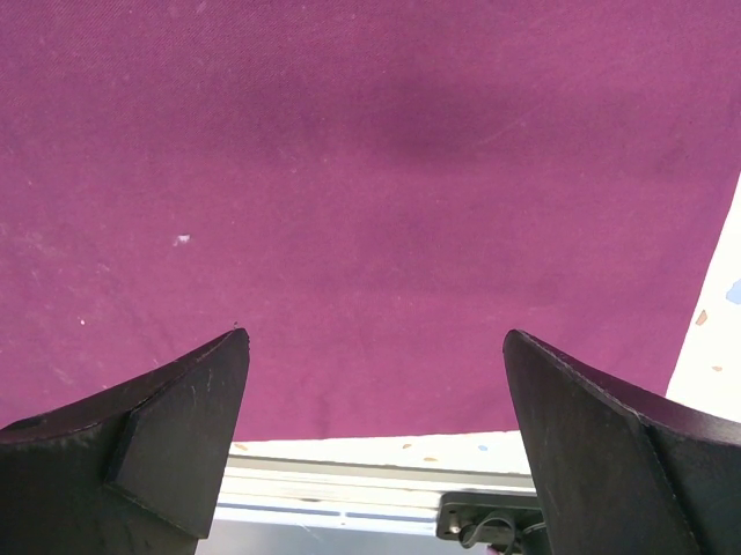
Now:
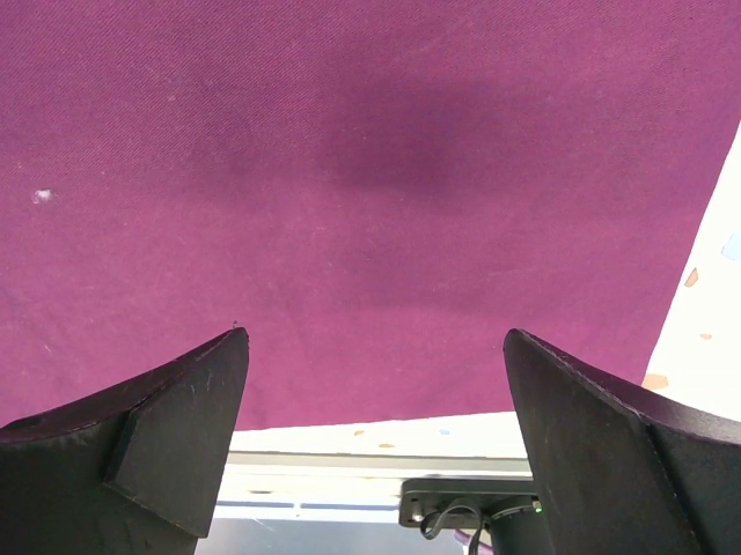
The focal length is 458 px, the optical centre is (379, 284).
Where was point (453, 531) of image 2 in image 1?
[486, 544]
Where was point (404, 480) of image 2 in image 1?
[443, 493]
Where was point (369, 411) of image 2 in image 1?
[419, 425]
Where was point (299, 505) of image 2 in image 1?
[344, 514]
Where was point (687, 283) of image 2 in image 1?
[698, 322]
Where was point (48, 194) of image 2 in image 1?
[185, 238]
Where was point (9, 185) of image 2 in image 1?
[158, 231]
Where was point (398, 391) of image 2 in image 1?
[446, 407]
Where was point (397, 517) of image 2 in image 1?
[435, 529]
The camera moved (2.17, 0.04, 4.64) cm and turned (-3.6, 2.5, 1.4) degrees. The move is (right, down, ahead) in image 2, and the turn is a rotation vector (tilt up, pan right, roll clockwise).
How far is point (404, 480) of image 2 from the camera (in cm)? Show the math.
Same point in image 1: (443, 493)
Lens distortion: small
With the camera's turn undone = (443, 493) rotated by (3.6, -2.5, -1.4) degrees = (426, 457)
Parallax in y = 457 - 480 = -23 px
Pixels from centre = 457 - 284 = 173 px
Depth = (focal length · move down - pixels from centre · move ahead) / parallax = (458 · 0.04 - 173 · 4.64) / (-23) = (18.32 - 802.72) / (-23) = -784.4 / (-23) = 34.1 cm
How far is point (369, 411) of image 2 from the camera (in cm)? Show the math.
Same point in image 1: (419, 425)
Lens distortion: small
With the camera's turn undone = (419, 425) rotated by (3.6, -2.5, -1.4) degrees = (401, 393)
Parallax in x = 401 - 369 = 32 px
Pixels from centre = 401 - 379 = 22 px
Depth = (focal length · move right - pixels from centre · move ahead) / parallax = (458 · 2.17 - 22 · 4.64) / 32 = (993.86 - 102.08) / 32 = 891.78 / 32 = 27.9 cm
